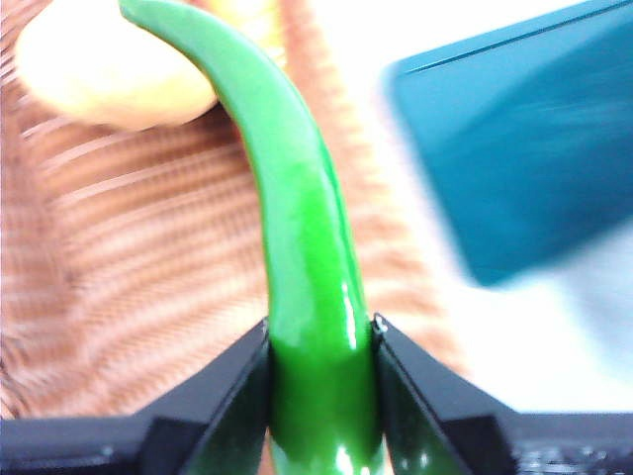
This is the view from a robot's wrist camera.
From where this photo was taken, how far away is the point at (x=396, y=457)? About 10.6cm from the camera.
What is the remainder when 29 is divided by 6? 5
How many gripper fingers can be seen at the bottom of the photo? Two
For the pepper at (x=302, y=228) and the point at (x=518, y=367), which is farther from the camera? The point at (x=518, y=367) is further away.
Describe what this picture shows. A gripper holds a long, curved green pepper above a brown woven basket with a pale rounded item in it, and a blurry teal object sits to the right.
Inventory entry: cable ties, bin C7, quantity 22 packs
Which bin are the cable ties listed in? Bin C7
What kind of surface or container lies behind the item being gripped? A brown woven, wicker-like basket lies behind it.
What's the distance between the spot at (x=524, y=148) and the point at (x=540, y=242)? Just about 6.3cm.
